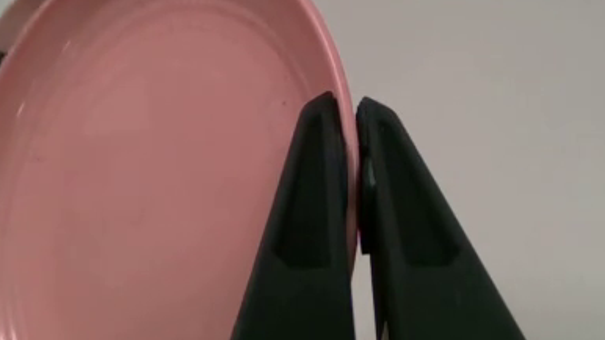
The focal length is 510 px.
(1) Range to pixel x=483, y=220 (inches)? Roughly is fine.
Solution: Roughly 15 inches
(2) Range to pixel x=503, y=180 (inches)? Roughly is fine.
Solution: Roughly 16 inches
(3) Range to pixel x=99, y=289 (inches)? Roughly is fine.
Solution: Roughly 7 inches
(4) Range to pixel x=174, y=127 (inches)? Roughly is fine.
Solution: Roughly 6 inches
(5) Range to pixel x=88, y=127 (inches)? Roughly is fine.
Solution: Roughly 7 inches
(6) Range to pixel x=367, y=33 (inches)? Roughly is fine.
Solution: Roughly 24 inches
